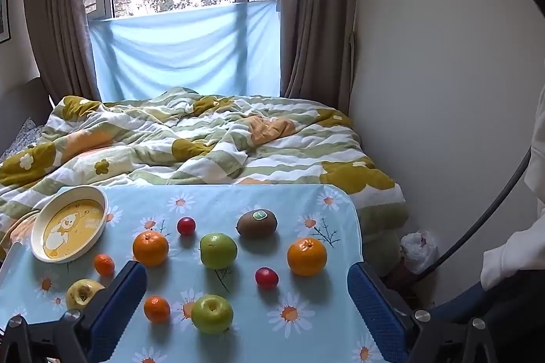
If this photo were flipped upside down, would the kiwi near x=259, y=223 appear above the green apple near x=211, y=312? No.
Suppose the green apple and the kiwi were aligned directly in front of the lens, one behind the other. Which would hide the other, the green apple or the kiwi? The green apple.
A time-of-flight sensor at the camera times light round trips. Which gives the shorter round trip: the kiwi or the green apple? The green apple.
